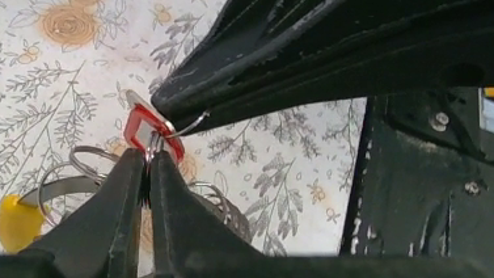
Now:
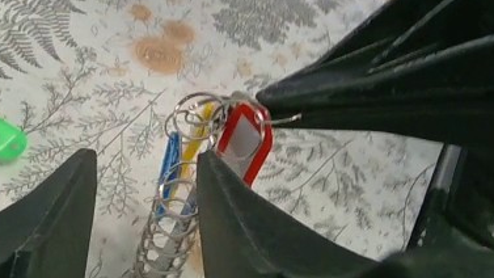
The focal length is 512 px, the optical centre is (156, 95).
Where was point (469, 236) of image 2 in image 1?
[413, 135]
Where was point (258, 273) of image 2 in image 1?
on the gripper
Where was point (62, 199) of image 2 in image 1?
on the gripper
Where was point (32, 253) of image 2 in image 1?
on the gripper
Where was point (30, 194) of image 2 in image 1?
on the gripper
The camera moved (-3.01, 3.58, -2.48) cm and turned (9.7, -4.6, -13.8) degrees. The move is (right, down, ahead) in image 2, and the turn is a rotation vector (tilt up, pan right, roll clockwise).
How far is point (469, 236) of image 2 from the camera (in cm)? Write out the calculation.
Same point in image 1: (413, 135)
Lens distortion: too large to triangulate
Depth ≈ 37.5 cm
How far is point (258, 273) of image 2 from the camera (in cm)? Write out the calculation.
Same point in image 1: it moves with the camera, so can't triangulate
Depth ≈ 6.7 cm
